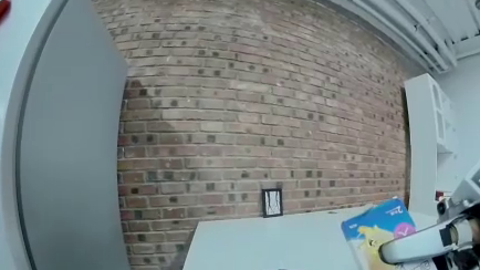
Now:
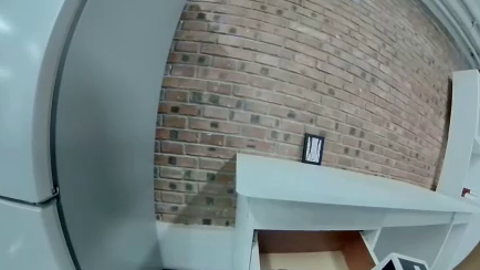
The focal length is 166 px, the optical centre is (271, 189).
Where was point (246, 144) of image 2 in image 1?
[206, 212]
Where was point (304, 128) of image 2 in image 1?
[260, 185]
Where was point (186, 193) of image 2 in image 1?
[160, 265]
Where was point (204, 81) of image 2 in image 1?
[156, 159]
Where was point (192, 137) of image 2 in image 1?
[156, 214]
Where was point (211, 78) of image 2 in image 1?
[162, 155]
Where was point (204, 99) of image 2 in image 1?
[159, 176]
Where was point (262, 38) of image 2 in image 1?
[204, 105]
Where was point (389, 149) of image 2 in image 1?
[351, 179]
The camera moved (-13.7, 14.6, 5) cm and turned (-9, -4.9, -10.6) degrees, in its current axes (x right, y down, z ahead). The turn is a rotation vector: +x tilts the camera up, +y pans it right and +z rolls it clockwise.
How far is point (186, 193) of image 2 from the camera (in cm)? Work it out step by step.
Match in image 1: (160, 265)
Lens distortion: too large to triangulate
Depth by eye ≈ 76.9 cm
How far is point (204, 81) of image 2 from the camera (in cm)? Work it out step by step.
Match in image 1: (156, 159)
Lens distortion: too large to triangulate
Depth by eye ≈ 64.6 cm
